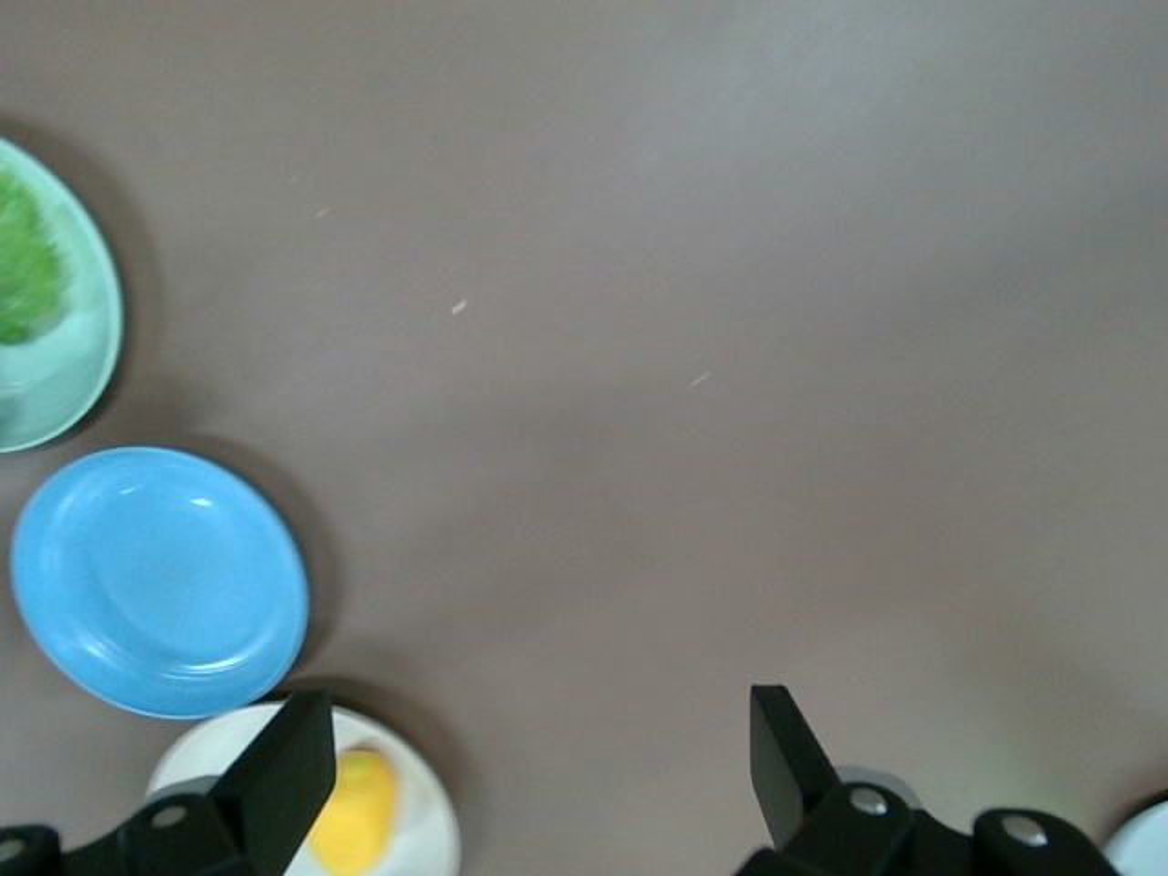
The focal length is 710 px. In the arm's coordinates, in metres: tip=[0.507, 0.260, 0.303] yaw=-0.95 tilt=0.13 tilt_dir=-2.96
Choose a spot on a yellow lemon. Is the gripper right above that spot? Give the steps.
Yellow lemon: at (351, 831)
Where the gripper would land: (593, 423)
Offset right in the picture ~ -0.162 m
Offset up in the picture ~ -0.268 m
Picture right, in the arm's axes = (cos(yaw), sin(yaw)) = (cos(-0.95), sin(-0.95)) = (0.582, -0.813)
Picture up, in the arm's axes = (-sin(yaw), cos(yaw)) = (0.813, 0.582)
Move = offset right * picture right + offset up * picture up = -0.162 * (0.582, -0.813) + (-0.268) * (0.813, 0.582) = (-0.312, -0.024) m
Target = tip + move = (0.507, 0.260) + (-0.312, -0.024) = (0.195, 0.236) m
Length of the move = sqrt((-0.312)**2 + (-0.024)**2) = 0.313 m
Lined up (within 0.02 m)? 0.313 >= 0.02, so no
